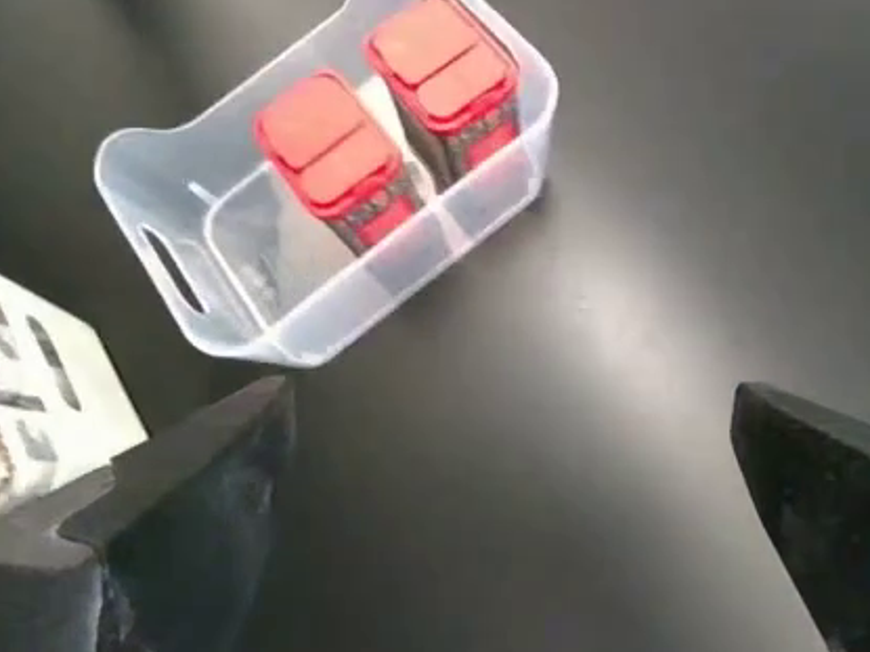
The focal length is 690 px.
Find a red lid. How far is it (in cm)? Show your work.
Location: (447, 68)
Edge pixels: (401, 100), (484, 26)
Size in pixels = √((484 - 401)² + (100 - 26)²) = 111 px
True size ≈ 4.9 cm
Distance from the camera = focal length × true size / size in pixels = 690 × 4.9 / 111 = 30.5 cm
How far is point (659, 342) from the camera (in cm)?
32.4
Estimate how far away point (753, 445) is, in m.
0.101
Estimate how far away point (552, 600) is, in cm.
29.9
